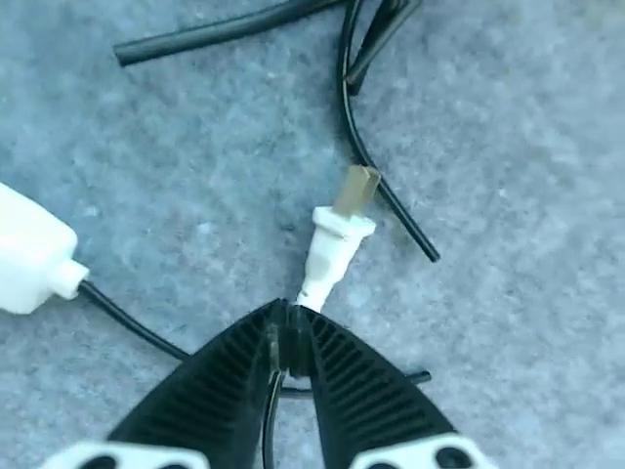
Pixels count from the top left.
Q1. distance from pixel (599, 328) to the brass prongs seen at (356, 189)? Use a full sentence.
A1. The real-world distance between pixel (599, 328) and the brass prongs seen at (356, 189) is approximately 10.3 cm.

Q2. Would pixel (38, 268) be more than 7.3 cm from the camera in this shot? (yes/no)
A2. Yes.

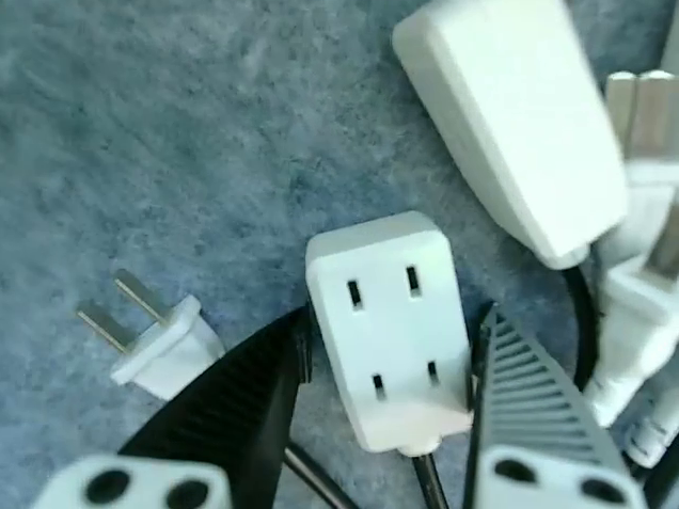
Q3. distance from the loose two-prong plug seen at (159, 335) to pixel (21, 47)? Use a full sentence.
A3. The real-world distance between the loose two-prong plug seen at (159, 335) and pixel (21, 47) is approximately 6.7 cm.

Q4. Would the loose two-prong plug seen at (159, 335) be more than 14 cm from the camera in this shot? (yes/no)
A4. No.

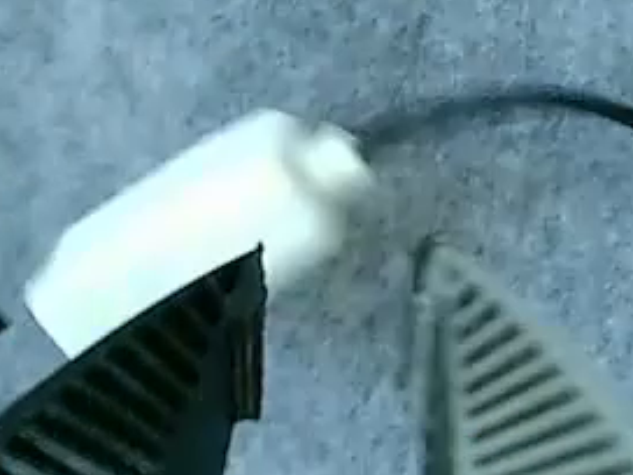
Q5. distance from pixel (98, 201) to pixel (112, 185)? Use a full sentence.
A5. The real-world distance between pixel (98, 201) and pixel (112, 185) is approximately 0.5 cm.

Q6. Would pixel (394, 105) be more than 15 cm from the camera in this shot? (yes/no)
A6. Yes.

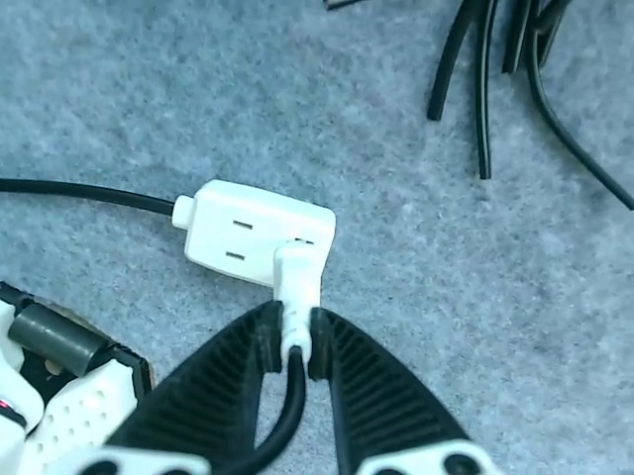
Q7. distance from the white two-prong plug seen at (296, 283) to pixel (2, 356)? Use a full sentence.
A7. The real-world distance between the white two-prong plug seen at (296, 283) and pixel (2, 356) is approximately 12.5 cm.

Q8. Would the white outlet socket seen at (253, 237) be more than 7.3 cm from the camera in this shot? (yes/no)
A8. Yes.

